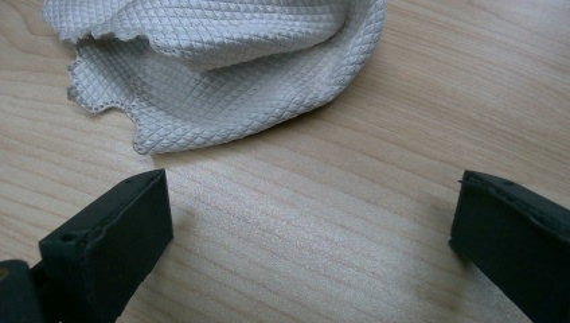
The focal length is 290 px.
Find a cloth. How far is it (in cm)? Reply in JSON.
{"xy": [222, 61], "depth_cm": 9.9}
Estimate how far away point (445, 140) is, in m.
0.11
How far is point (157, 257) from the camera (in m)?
0.07
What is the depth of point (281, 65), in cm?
11.8
